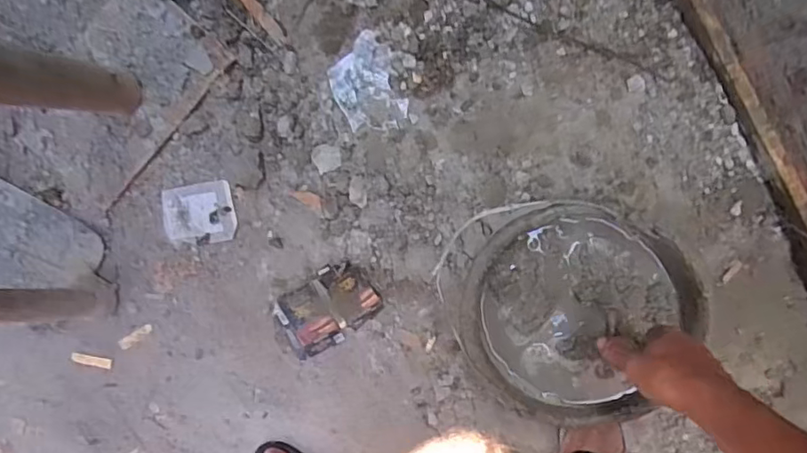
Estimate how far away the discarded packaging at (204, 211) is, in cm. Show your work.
Edges: (162, 212), (236, 212)
Real size ~ 11.1 cm
Apparent size = 236 - 162 = 74 px
Focal length ~ 560 px
Depth = focal length * real size / apparent size = 560 * 11.1 / 74 = 84.0 cm
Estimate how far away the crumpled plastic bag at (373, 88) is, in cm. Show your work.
Edges: (361, 31), (399, 128)
Real size ~ 15.0 cm
Apparent size = sqrt((399 - 361)**2 + (128 - 31)**2) = 104 px
Depth = focal length * real size / apparent size = 560 * 15.0 / 104 = 80.8 cm
